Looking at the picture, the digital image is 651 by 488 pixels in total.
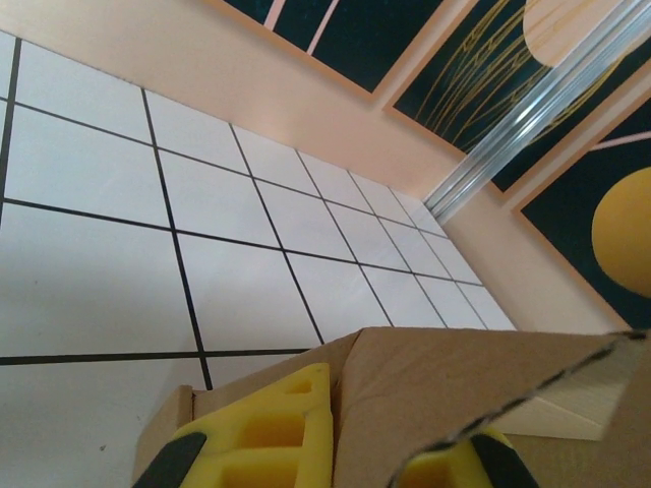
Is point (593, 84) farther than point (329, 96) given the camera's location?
Yes

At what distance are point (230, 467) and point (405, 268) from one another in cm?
44.3

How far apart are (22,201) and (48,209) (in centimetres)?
1.3

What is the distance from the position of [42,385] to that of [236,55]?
352 millimetres

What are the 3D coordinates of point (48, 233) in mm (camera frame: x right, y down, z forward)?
(-156, -7, 225)

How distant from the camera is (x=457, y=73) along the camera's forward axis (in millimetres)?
542

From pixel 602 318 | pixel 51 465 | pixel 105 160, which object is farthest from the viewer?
pixel 602 318

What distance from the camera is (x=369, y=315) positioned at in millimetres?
370

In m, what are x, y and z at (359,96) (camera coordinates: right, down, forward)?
(0.046, -0.191, 0.509)

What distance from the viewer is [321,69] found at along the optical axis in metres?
0.461

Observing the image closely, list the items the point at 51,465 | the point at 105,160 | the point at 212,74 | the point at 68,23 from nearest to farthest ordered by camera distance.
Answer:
the point at 51,465, the point at 105,160, the point at 68,23, the point at 212,74

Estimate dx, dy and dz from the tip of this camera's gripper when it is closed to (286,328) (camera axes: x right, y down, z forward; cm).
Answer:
(-2.8, 2.5, 19.7)

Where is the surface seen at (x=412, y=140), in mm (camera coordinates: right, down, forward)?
(134, -160, 608)

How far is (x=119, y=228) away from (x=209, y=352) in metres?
0.101

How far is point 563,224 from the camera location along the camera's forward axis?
0.598m

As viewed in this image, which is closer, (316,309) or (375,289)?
(316,309)

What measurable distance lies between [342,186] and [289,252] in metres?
0.211

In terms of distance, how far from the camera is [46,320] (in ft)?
0.631

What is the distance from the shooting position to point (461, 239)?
0.708m

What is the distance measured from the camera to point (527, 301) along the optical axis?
61.1cm

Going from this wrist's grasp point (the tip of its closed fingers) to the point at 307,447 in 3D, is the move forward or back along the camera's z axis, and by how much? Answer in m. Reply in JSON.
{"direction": "back", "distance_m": 0.033}

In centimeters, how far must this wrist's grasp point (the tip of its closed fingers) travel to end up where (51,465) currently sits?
13.6

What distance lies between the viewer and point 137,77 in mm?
390

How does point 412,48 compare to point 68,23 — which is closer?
point 68,23

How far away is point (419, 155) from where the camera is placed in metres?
0.638

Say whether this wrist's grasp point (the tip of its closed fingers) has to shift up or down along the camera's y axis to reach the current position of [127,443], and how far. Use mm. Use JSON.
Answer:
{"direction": "down", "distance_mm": 54}

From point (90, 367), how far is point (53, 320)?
0.030 meters
